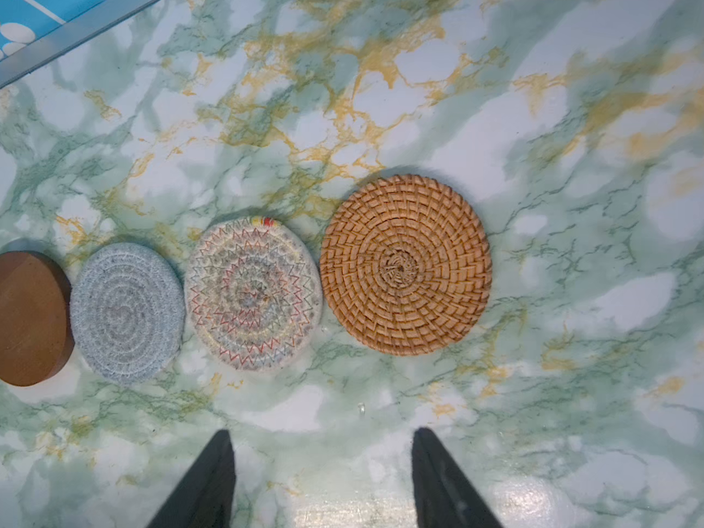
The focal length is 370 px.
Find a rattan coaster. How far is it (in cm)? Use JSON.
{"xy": [406, 261], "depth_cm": 22.7}
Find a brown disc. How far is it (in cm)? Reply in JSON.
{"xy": [21, 296], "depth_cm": 30.2}
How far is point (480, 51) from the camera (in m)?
0.221
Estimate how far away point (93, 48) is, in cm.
29.3
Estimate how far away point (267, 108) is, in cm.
25.5
